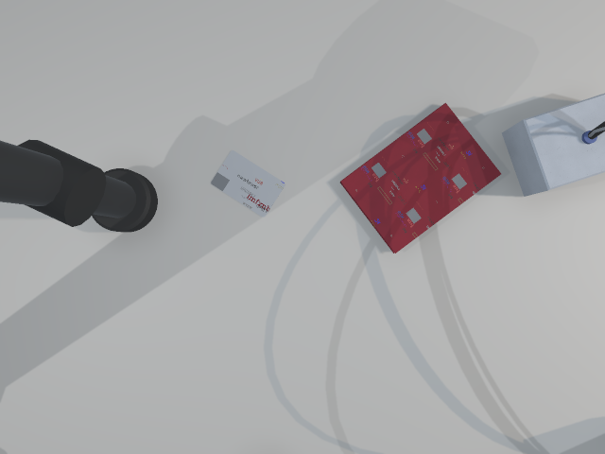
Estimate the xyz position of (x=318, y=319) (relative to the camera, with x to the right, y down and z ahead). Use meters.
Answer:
(0.020, 0.120, 0.606)

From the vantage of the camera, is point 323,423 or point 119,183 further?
point 323,423

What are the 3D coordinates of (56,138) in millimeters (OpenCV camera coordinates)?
(-333, -119, 627)

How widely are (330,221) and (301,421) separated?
0.857 feet

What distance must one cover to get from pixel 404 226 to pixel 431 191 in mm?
57

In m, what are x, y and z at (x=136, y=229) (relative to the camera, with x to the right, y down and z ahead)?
(-0.216, 0.003, 0.603)

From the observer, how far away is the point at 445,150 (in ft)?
1.97

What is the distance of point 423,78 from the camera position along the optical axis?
0.62 metres

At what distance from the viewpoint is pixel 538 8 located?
0.62m

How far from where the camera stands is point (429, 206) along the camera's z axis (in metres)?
0.60

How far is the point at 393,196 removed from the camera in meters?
0.60

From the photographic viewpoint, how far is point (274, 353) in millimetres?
605

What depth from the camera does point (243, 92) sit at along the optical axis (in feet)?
2.04

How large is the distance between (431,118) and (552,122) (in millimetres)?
140

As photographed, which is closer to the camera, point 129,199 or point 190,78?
point 129,199

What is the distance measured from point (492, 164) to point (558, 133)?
81 mm

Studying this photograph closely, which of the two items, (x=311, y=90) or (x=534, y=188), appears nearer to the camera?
(x=534, y=188)

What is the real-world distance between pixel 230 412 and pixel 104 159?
0.38 m

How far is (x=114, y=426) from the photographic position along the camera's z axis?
60.6 cm

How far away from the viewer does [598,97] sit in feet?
1.79

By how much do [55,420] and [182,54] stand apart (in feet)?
1.69
